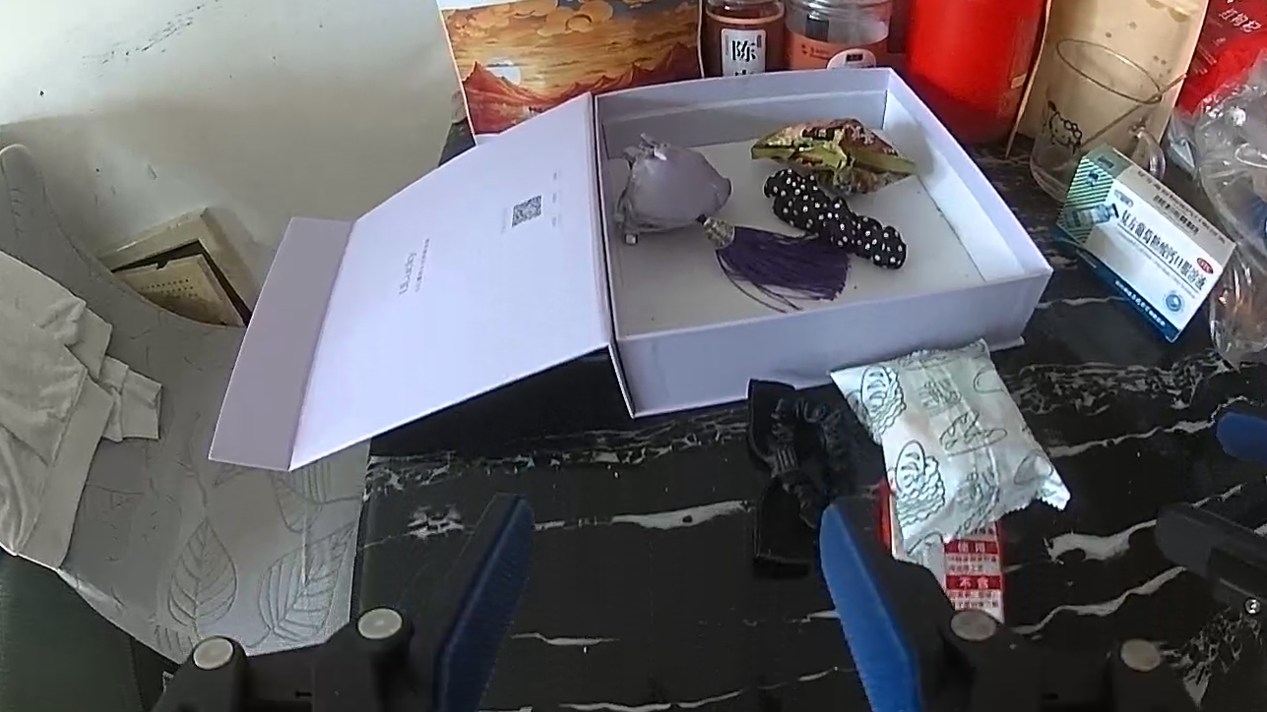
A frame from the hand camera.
> On the screen, to get to the open white box at pixel (814, 336), which vertical direction does the black scrunchie need to take?
up
> Which way, left or right, should the medicine box at pixel (1145, 249) be dragged across the image to reach the black dotted hair clip?
left
> Taking the red canister as the starting point, is the black scrunchie up or down in the frame?
down
